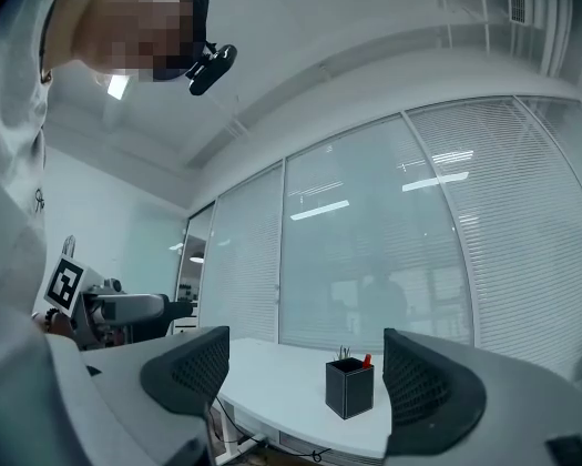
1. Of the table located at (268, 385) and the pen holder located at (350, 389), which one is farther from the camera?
the table
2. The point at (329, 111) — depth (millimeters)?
1444 millimeters
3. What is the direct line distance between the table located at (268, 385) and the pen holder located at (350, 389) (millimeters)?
283 millimeters
